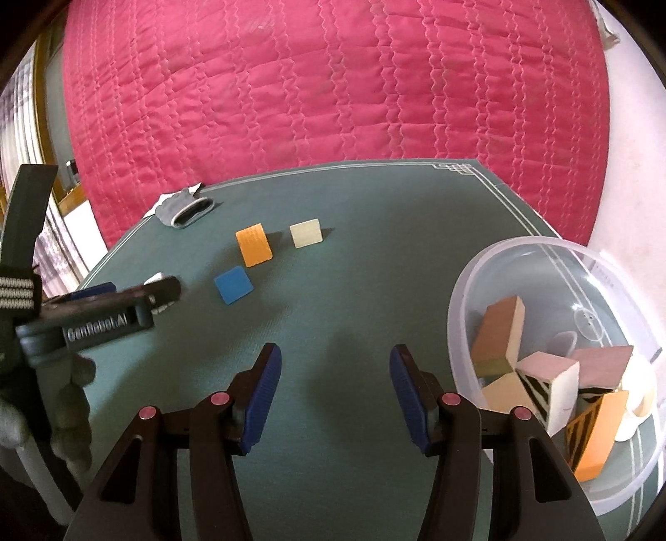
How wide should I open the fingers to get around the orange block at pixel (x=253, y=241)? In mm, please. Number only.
30

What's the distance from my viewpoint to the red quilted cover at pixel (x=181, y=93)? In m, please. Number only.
0.398

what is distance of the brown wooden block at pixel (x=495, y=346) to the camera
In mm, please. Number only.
119

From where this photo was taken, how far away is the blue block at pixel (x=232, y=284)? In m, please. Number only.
0.220

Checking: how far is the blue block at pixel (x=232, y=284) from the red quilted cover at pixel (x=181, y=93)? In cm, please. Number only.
54.6

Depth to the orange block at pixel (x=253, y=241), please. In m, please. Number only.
0.258

